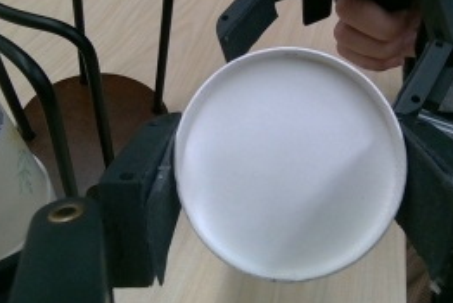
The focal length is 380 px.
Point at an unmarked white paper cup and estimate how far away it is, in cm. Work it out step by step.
Location: (291, 163)
Edges: (268, 51), (313, 277)
Span in pixels = sqrt((313 - 268)^2 + (277 - 51)^2) = 230 px
Real span ≈ 5.1 cm
Distance = focal length * real span / span in pixels = 380 * 5.1 / 230 = 8.4 cm
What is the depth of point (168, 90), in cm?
33.1
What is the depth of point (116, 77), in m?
0.313
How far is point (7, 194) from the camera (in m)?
0.153
